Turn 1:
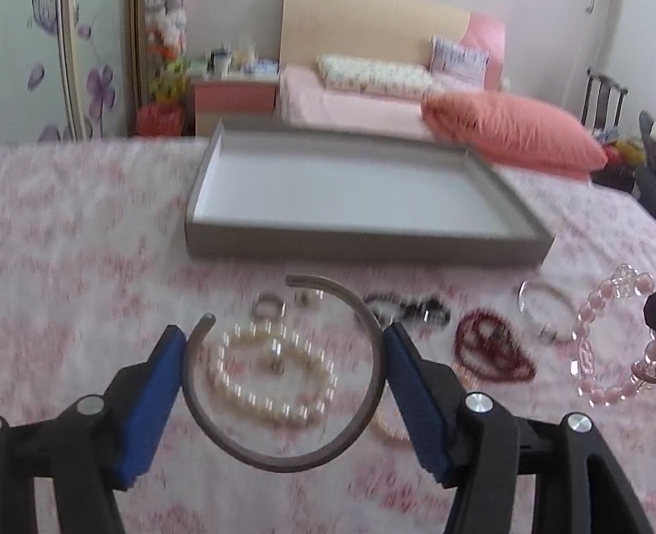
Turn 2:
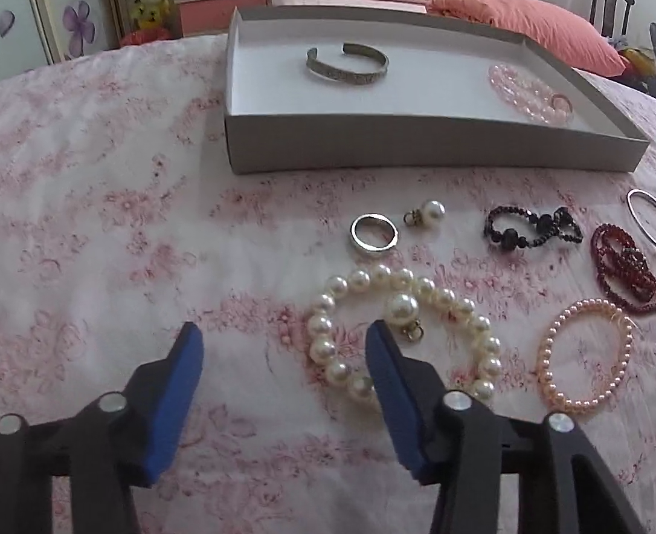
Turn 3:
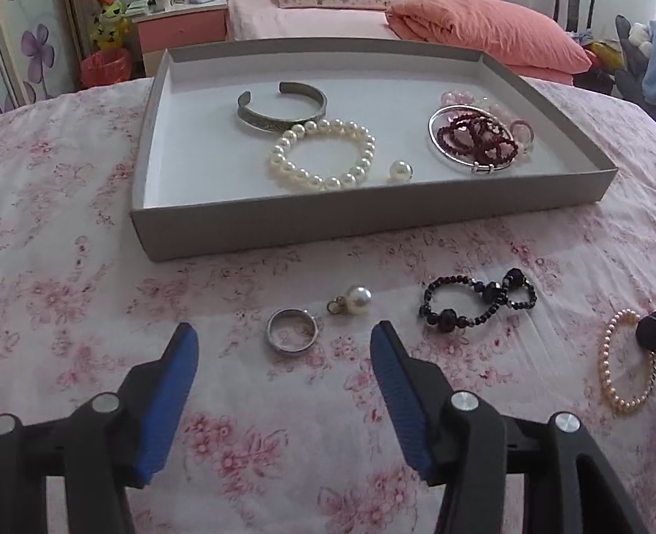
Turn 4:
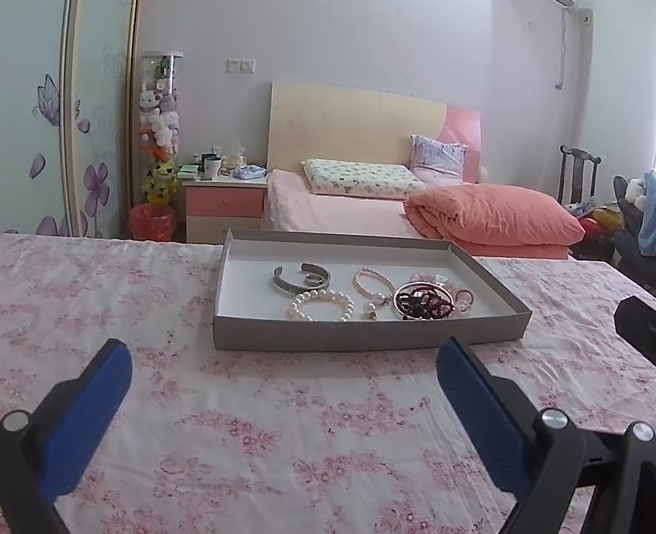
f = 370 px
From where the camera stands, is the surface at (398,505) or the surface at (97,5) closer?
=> The surface at (398,505)
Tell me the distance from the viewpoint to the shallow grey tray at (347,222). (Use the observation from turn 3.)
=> About 0.178 meters
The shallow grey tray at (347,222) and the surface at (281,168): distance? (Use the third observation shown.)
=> About 0.058 meters
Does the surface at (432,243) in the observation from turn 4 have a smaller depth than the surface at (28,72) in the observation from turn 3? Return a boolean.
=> True
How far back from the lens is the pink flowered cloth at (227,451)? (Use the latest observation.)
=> About 0.214 meters
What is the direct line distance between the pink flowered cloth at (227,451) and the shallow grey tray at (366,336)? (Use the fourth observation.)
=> About 0.157 meters
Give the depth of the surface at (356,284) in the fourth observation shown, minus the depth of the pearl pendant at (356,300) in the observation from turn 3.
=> 0.283 meters
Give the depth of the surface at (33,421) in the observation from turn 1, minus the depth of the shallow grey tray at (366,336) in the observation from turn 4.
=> -0.177 meters
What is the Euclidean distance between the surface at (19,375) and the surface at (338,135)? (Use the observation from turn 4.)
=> About 2.222 meters
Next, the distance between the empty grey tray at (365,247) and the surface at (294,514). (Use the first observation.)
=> About 0.191 meters
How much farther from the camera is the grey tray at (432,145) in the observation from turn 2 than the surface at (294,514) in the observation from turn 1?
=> 0.035 meters
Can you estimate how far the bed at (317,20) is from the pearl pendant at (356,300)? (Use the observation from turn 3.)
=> About 1.491 meters
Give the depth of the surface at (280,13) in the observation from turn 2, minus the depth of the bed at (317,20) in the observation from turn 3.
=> -0.983 meters
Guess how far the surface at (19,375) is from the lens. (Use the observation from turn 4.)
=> About 0.213 meters
